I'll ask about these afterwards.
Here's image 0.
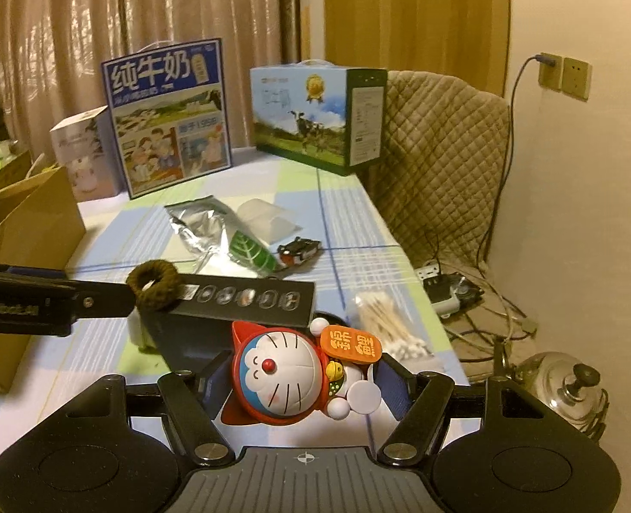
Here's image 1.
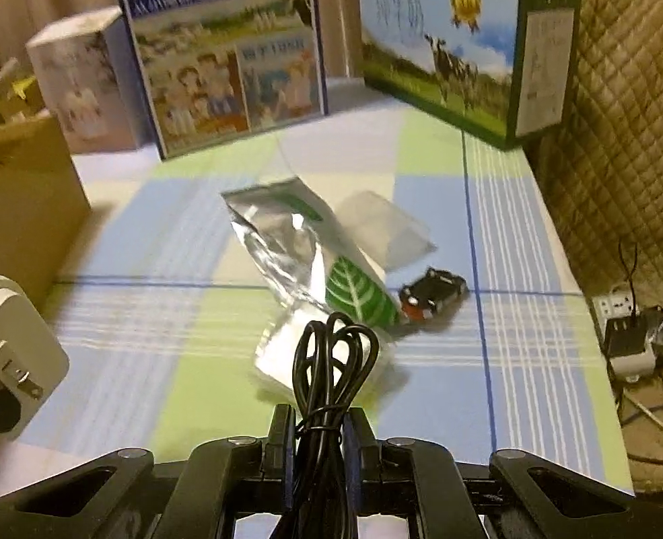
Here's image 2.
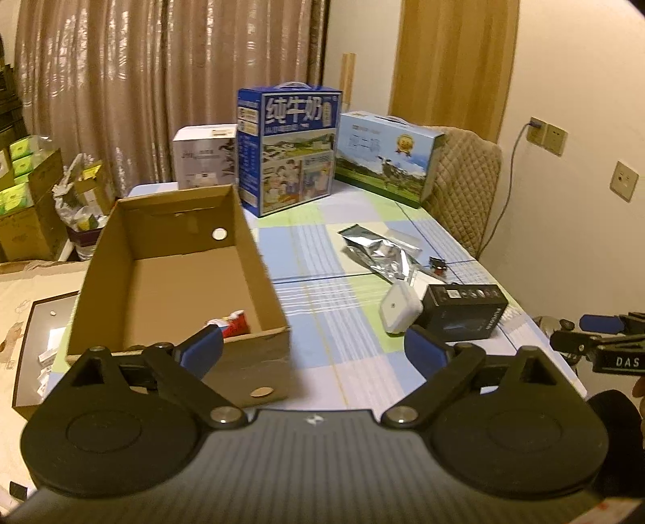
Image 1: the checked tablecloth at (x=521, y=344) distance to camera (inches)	13.8
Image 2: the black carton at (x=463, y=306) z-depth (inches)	14.5
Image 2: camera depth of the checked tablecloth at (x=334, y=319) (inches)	17.5
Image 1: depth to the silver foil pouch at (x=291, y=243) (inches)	15.7
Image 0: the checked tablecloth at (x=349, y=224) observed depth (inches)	17.8
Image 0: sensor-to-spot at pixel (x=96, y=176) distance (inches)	21.2
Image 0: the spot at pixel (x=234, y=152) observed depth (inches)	28.7
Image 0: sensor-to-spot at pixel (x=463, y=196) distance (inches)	31.7
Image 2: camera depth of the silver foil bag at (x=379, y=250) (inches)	21.2
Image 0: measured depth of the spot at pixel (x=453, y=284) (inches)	30.2
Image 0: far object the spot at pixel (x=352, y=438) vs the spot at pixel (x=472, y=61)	spot at pixel (x=472, y=61)
